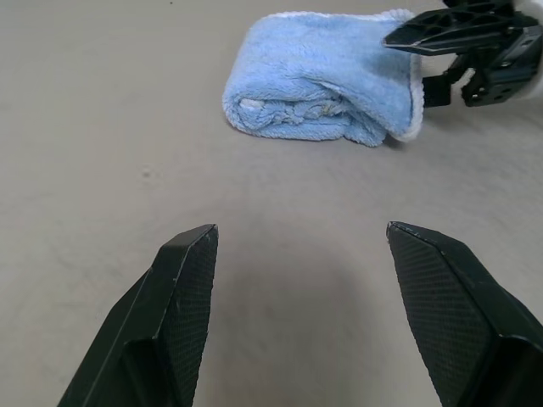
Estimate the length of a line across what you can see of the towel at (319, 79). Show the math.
Real size ~ 13.8 cm
Edges: (228, 81), (420, 77)
Apparent size = sqrt((420 - 228)**2 + (81 - 77)**2) = 192 px
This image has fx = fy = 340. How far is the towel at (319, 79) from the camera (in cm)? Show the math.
Distance = focal length * real size / apparent size = 340 * 13.8 / 192 = 24.4 cm
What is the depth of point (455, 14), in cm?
20.7
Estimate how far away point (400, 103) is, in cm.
23.1
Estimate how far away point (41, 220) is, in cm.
18.5
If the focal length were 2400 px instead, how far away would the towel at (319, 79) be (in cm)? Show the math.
Distance = focal length * real size / apparent size = 2400 * 13.8 / 192 = 172.5 cm
